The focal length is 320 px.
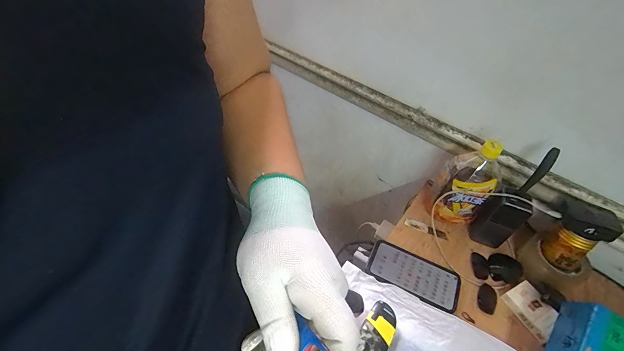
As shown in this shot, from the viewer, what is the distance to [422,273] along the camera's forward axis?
585 millimetres

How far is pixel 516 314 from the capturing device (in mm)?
559

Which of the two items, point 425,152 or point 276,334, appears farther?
point 425,152

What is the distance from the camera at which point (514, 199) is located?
56.5 cm

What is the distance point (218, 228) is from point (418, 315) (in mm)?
307

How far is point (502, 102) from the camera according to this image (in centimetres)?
65.4

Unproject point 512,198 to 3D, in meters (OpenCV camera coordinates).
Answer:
(0.353, 0.041, 0.567)

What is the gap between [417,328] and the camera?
1.375 ft

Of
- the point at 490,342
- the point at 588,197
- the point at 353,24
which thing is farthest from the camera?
the point at 353,24

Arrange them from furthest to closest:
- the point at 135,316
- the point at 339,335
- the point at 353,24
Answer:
the point at 353,24
the point at 135,316
the point at 339,335

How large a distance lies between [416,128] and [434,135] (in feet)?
0.134

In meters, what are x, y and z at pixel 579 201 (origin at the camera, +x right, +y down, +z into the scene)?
(0.478, 0.046, 0.574)

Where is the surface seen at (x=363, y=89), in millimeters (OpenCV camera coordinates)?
(114, -190, 710)

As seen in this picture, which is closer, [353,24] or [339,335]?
[339,335]

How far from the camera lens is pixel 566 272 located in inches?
22.74

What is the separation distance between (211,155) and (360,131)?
0.589 metres

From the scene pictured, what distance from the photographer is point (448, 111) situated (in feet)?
2.578

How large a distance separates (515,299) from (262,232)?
550 mm

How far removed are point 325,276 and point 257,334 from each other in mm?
81

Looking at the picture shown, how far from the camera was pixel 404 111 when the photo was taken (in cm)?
68.4

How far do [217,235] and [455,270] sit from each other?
511 mm

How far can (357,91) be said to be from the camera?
0.722 meters

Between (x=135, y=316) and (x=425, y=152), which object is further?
(x=425, y=152)
